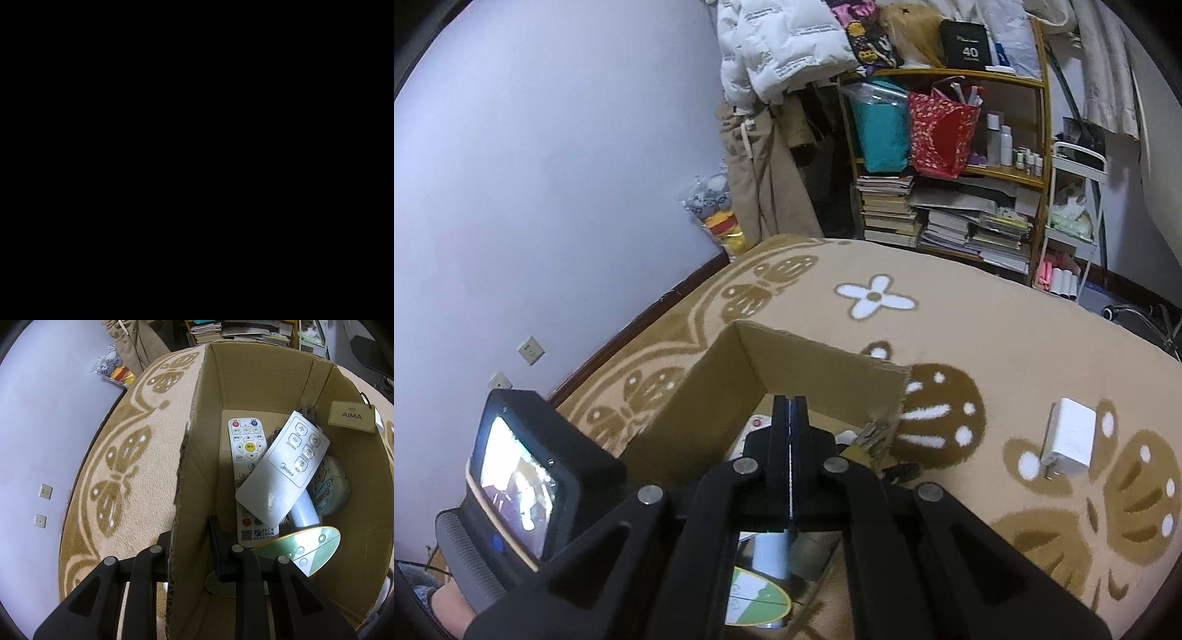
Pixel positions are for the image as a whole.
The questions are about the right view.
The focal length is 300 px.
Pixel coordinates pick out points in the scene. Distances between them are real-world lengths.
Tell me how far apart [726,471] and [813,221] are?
1.122m

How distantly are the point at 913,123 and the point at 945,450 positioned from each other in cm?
86.4

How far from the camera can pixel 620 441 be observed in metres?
0.313

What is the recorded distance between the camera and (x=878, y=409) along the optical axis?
0.224m

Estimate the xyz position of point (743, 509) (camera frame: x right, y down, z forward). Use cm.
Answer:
(-1.1, 4.5, 6.5)

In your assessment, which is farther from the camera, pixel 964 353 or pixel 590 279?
pixel 590 279

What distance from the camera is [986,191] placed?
793mm

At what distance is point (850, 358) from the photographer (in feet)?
0.650

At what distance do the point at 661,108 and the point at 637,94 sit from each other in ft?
0.401

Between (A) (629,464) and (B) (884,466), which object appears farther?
(B) (884,466)

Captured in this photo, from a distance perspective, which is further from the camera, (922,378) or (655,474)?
(922,378)

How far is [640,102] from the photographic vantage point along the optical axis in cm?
81.9

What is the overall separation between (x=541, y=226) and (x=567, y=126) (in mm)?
369

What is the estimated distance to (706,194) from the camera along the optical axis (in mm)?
1084

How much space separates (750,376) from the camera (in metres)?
0.276

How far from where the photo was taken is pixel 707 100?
100.2 cm

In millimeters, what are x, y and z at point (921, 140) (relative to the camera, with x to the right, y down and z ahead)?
(389, -538, 689)
